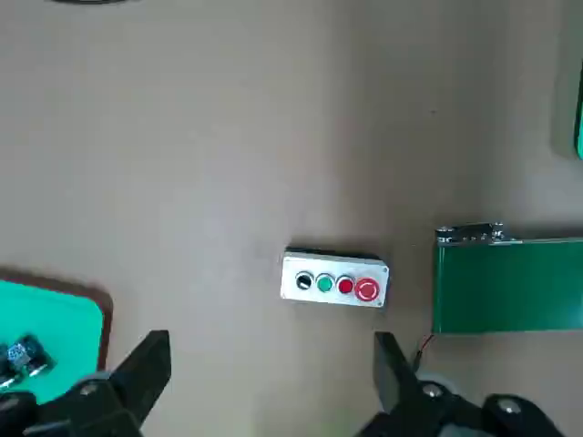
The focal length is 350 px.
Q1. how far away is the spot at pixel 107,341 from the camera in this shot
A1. 25.9 in

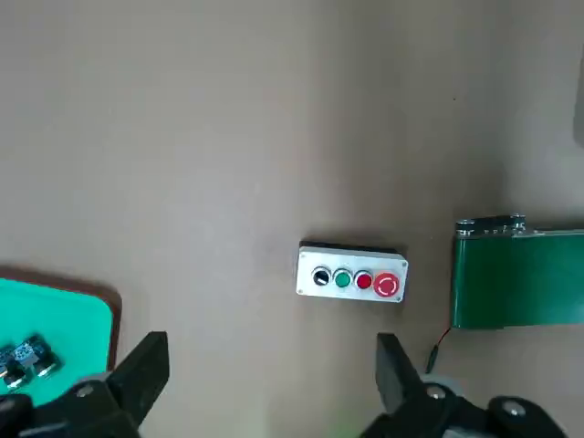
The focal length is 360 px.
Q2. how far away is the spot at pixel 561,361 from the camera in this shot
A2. 26.1 in

